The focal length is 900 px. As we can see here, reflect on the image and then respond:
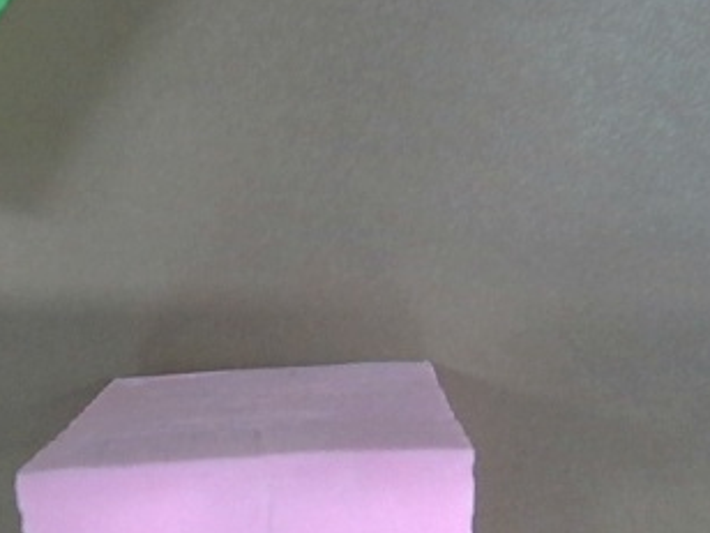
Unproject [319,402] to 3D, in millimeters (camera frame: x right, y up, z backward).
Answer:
(-6, -23, -149)

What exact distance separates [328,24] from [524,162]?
0.156 ft

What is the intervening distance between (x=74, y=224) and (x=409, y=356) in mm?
73

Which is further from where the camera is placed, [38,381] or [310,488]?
[38,381]

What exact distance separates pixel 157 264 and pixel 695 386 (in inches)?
4.35

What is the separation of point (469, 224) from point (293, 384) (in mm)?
47

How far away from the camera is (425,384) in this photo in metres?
0.16

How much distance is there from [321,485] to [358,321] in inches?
2.47

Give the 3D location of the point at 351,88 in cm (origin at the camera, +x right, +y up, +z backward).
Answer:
(-0.1, 3.5, -17.7)

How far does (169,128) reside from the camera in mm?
179

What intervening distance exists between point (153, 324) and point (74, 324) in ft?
0.05

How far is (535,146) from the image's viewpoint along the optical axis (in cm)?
17.7

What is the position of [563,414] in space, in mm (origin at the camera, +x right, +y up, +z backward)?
(42, -30, -181)

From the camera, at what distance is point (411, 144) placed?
178 mm

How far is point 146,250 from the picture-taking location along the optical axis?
18.1 cm

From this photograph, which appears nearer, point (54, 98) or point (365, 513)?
point (365, 513)

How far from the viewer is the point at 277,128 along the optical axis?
17.8cm

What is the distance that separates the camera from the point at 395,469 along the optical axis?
121mm

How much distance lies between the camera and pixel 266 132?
0.18 m

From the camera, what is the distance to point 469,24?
176mm

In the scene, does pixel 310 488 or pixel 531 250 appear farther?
pixel 531 250
